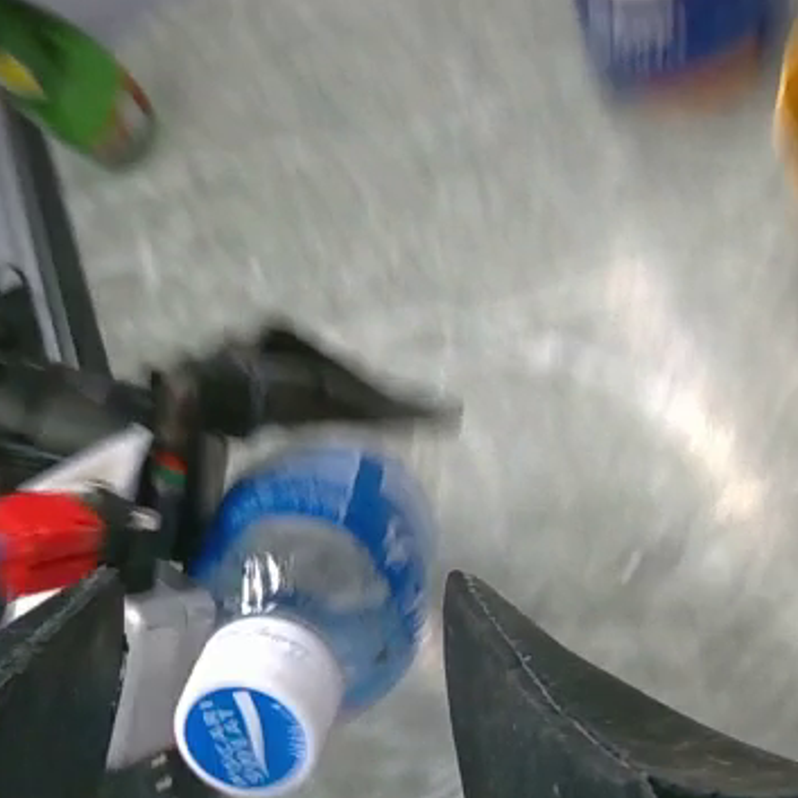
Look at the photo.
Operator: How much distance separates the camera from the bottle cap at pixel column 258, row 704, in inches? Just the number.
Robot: 7
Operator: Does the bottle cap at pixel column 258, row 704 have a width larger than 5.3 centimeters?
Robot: no
